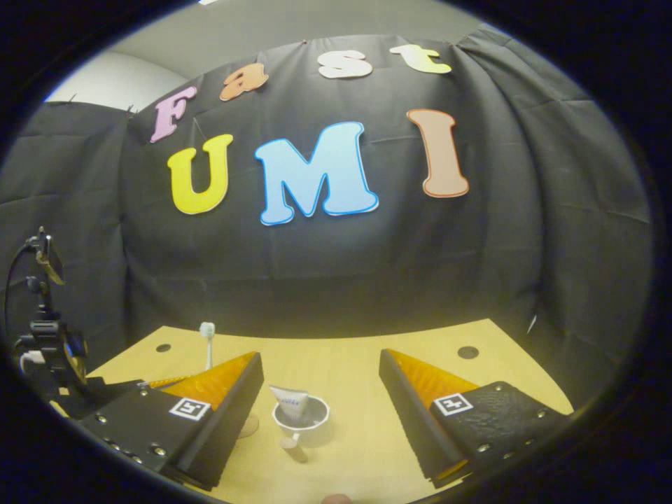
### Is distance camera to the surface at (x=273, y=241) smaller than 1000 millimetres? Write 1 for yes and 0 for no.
1

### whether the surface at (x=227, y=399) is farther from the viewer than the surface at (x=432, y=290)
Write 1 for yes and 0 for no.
0

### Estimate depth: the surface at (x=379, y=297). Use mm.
The surface at (x=379, y=297) has a depth from the camera of 592 millimetres.

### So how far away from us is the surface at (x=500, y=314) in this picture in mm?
Seen from the camera, the surface at (x=500, y=314) lies at a depth of 542 millimetres.

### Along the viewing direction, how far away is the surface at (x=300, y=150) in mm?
The depth of the surface at (x=300, y=150) is 597 millimetres.

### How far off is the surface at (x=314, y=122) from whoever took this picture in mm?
The camera depth at the surface at (x=314, y=122) is 582 millimetres.

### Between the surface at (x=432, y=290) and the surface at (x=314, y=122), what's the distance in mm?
In the real scene, the surface at (x=432, y=290) and the surface at (x=314, y=122) are separated by 659 millimetres, point to point.

